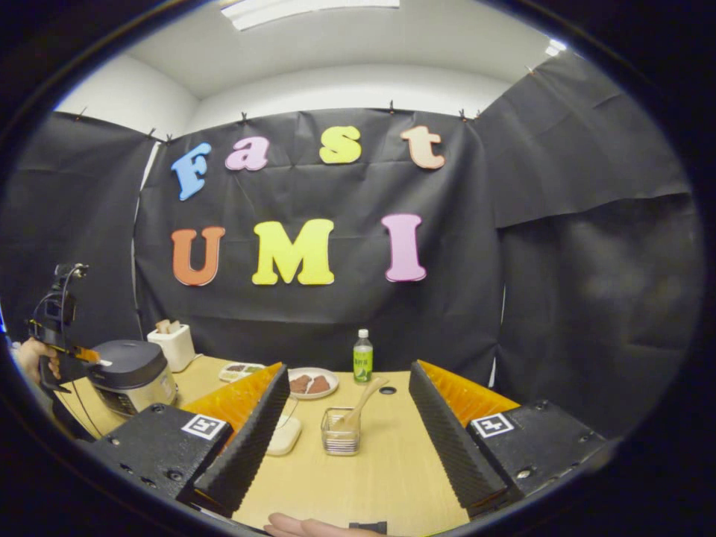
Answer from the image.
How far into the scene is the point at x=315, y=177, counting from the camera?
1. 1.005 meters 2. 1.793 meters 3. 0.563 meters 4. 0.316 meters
1.
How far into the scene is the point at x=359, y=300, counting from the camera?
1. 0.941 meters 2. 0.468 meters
1.
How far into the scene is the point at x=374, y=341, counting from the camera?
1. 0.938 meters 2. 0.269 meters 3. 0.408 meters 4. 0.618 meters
1.
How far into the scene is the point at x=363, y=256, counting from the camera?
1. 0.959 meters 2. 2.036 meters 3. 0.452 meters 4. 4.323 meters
1.
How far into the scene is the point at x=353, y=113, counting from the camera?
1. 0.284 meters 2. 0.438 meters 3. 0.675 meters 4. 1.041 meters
4.
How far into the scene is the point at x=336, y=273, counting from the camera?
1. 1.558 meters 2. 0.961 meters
2.
